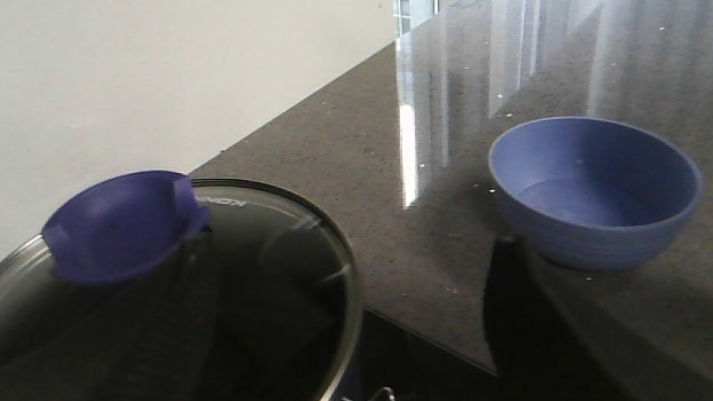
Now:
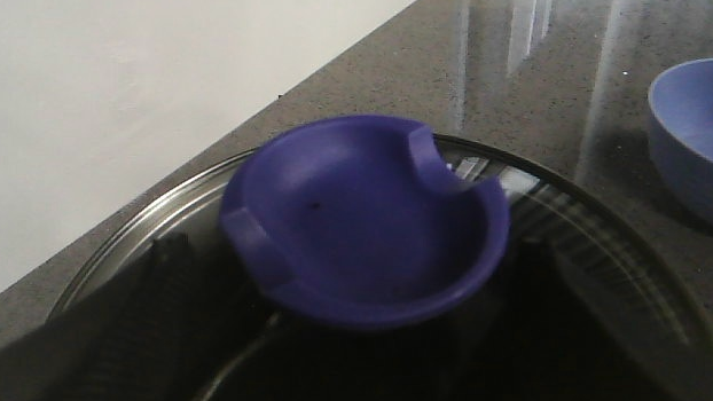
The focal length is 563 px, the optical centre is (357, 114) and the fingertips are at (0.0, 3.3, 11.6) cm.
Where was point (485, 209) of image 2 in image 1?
[192, 223]
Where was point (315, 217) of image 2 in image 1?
[110, 232]
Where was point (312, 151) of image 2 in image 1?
[111, 194]
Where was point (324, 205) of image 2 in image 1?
[118, 226]
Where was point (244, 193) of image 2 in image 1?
[60, 217]
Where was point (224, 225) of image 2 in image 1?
[47, 235]
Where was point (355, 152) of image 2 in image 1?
[140, 194]
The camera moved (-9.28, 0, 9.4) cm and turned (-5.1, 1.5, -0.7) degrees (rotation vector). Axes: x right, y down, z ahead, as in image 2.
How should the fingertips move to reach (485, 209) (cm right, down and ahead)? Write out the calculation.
In image 1: (192, 223)
Lens distortion: small
Corrected for the turn = (192, 223) rotated by (5.1, -1.5, 0.7) degrees = (177, 170)
Shift in x = 177 − 485 = -308 px
Pixels from centre = 177 − 357 = -180 px
Depth = (focal length × move right − pixels from centre × move ahead) ÷ shift = (563 × (-9.28) − (-180) × 9.4) ÷ (-308) = (-5224.64 − (-1692)) ÷ (-308) = -3532.64 ÷ (-308) = 11.5 cm
Right of the camera = (x − centre x) × depth ÷ focal length = (485 − 357) × 11.5 ÷ 563 = 2.6 cm
Down from the camera = (y − centre y) × depth ÷ focal length = (209 − 114) × 11.5 ÷ 563 = 1.9 cm
From the fingertips = (right, down, depth) − fingertips = (2.6, 1.9, 11.5) − (0.0, 3.3, 11.6) = (2.6, -1.4, -0.1) cm
Between the fingers? maybe
